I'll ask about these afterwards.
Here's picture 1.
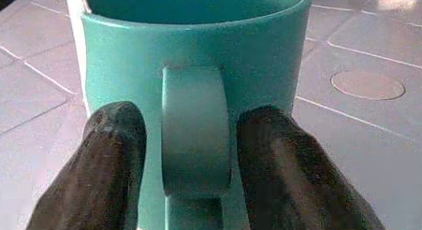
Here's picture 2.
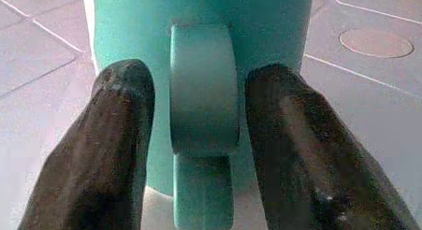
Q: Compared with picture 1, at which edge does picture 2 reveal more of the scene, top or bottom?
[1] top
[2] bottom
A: 2
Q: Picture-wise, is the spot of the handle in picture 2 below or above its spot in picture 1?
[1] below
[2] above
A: 2
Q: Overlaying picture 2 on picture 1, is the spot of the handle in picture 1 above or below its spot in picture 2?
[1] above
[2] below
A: 2
